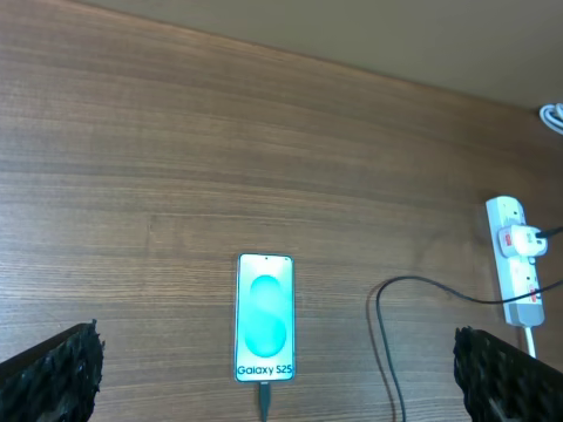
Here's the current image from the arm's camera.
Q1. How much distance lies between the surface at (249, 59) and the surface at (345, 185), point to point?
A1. 23.7 cm

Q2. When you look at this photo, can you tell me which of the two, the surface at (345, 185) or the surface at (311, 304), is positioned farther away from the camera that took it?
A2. the surface at (345, 185)

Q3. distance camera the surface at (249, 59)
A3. 56.8 cm

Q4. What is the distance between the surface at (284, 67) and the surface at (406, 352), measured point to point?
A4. 44.9 cm

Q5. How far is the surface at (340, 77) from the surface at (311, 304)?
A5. 36.6 cm

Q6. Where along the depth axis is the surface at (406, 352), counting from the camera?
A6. 50.5 cm

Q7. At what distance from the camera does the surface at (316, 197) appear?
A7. 53.3 cm

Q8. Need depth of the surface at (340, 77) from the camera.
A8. 61.7 cm

